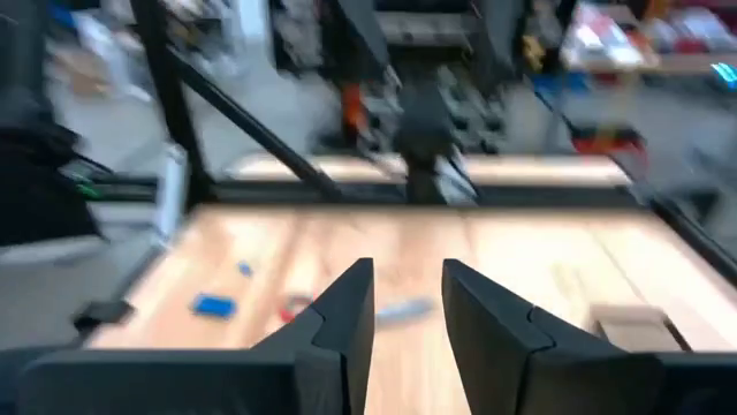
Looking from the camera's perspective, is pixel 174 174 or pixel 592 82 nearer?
pixel 174 174

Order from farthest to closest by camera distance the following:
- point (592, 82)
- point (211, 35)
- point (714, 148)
1. point (211, 35)
2. point (592, 82)
3. point (714, 148)

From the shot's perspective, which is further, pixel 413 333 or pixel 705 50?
pixel 705 50

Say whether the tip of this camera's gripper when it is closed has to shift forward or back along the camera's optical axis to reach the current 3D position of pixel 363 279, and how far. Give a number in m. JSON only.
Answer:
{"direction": "back", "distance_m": 0.021}

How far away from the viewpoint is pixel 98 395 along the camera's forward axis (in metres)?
0.036

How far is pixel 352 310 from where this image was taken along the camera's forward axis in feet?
0.236

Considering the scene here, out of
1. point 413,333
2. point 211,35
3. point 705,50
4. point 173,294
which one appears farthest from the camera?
point 211,35

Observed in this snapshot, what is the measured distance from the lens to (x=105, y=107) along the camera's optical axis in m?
3.806

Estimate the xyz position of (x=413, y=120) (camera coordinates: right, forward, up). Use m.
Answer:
(0.060, 0.514, 0.123)

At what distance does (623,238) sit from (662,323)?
0.283 m

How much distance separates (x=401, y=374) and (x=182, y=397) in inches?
13.55

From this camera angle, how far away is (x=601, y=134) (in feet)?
6.818

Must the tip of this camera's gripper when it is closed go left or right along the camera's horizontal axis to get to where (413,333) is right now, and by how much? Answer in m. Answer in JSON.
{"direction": "right", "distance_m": 0.034}

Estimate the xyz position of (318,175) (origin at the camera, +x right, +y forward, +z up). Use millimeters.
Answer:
(-80, 569, 51)

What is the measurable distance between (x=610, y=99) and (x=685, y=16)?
185.4cm

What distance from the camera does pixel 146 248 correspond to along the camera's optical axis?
0.541 meters

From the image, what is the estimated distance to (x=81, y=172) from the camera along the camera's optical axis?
0.623 metres

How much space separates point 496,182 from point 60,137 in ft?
2.259

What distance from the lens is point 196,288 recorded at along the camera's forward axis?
1.465 feet

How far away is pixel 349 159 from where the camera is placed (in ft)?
2.465

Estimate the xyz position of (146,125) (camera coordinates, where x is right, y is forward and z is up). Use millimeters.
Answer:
(-2045, 3371, 769)

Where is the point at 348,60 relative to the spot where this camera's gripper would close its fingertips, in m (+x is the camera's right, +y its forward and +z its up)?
(-0.023, 0.094, 0.100)

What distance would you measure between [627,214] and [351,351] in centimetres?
63.5

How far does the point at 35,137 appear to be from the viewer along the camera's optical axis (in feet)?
1.777

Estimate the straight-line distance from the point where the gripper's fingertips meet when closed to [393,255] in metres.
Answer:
0.388

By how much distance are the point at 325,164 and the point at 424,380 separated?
0.474 m

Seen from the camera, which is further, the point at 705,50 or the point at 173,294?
the point at 705,50
